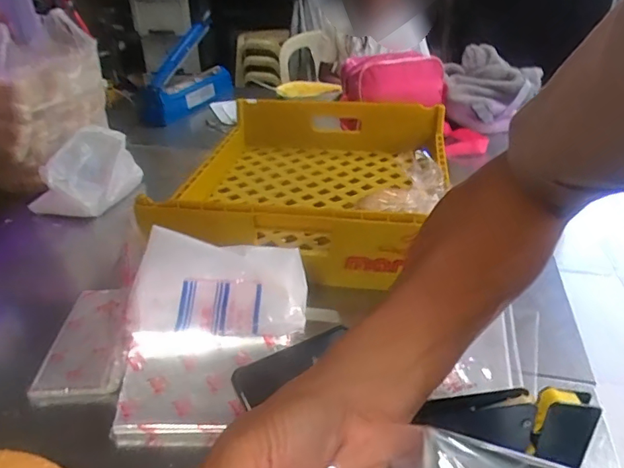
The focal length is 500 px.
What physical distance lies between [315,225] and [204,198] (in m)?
0.394

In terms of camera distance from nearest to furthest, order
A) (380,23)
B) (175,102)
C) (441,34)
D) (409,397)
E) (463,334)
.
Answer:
(409,397)
(463,334)
(175,102)
(380,23)
(441,34)

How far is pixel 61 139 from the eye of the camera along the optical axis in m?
1.058

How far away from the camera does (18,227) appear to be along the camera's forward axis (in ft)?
3.185

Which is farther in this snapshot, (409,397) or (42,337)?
(42,337)

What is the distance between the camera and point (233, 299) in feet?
1.943

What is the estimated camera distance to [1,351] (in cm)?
108.6

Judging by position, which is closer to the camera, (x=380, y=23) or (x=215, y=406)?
(x=215, y=406)

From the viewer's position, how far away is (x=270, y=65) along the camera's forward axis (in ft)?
7.980

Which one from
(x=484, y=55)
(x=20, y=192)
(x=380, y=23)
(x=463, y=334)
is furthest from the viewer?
(x=380, y=23)

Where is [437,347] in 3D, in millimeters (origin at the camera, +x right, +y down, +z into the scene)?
(74, 66, 294)

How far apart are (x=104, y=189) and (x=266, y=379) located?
2.143 feet

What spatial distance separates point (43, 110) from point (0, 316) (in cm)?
43.8

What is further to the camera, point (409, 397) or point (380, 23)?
point (380, 23)

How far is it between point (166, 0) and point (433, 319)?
9.099 ft

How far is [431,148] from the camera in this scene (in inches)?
45.13

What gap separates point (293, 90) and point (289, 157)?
60.3 cm

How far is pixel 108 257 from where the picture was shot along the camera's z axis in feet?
3.569

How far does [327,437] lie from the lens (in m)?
0.236

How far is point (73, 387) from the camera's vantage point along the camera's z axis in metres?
0.576

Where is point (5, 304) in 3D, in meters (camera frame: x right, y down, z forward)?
(-0.636, 0.146, 1.041)

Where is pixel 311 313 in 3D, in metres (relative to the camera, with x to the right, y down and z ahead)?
(0.000, 0.109, 0.685)

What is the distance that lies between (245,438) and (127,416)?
0.370 meters
